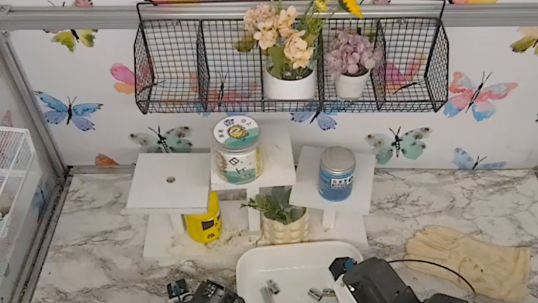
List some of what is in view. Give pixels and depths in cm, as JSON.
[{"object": "long chrome hex socket", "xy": [270, 291], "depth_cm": 100.9}, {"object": "green lidded white jar", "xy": [237, 138], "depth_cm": 84.1}, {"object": "blue can", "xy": [335, 168], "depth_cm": 90.6}, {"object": "small potted green plant", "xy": [281, 223], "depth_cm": 100.3}, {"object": "white tiered display stand", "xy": [166, 187], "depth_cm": 99.1}]
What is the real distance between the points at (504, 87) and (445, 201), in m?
0.273
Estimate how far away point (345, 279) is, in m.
0.706
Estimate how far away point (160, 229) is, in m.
1.097
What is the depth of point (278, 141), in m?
0.969
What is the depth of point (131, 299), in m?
1.030
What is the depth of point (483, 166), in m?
1.254
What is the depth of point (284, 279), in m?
1.032
